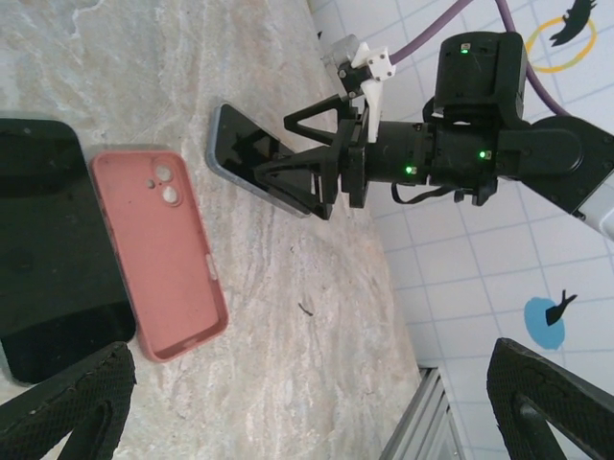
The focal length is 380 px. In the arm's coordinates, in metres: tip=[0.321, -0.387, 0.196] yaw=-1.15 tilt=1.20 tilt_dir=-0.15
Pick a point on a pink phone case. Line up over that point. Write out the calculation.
Pink phone case: pixel (150, 210)
Spot straight below the gripper: (30, 380)
Gap right in the image ≈ 0.048 m
Gap up in the image ≈ 0.120 m
Image right, in the arm's axes = (cos(yaw), sin(yaw)) = (cos(-1.15), sin(-1.15)) = (0.408, -0.913)
Image up, in the arm's axes = (-sin(yaw), cos(yaw)) = (0.913, 0.408)
Move = gap right * image right + gap up * image up = 0.048 * (0.408, -0.913) + 0.120 * (0.913, 0.408) = (0.129, 0.005) m
Target = tip + move = (0.321, -0.387) + (0.129, 0.005) = (0.450, -0.382) m
Distance to move = sqrt(0.129^2 + 0.005^2) = 0.129 m
Lined up already (within 0.02 m)? 0.129 >= 0.02, so no
